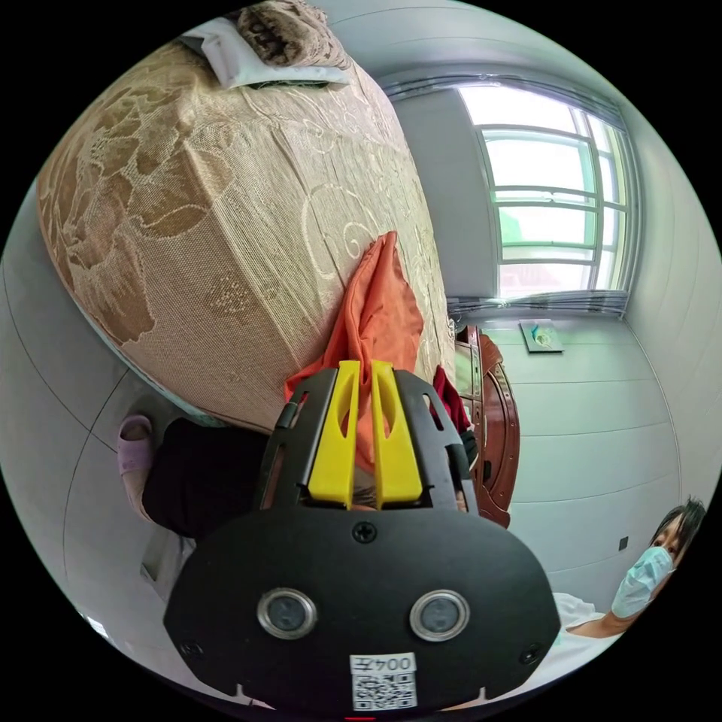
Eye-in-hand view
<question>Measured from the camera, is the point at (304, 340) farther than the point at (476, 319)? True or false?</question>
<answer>False</answer>
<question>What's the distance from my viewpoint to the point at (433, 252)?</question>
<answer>In camera coordinates, the point at (433, 252) has a depth of 147.8 centimetres.</answer>
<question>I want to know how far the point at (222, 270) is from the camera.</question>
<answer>From the viewpoint of this photo, the point at (222, 270) is 14.2 centimetres away.</answer>
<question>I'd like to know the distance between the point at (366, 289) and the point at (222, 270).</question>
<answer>The straight-line distance between the point at (366, 289) and the point at (222, 270) is 23.4 centimetres.</answer>
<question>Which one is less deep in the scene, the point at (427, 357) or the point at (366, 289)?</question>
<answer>In the depth comparison of the point at (427, 357) and the point at (366, 289), the closer one is the point at (366, 289).</answer>
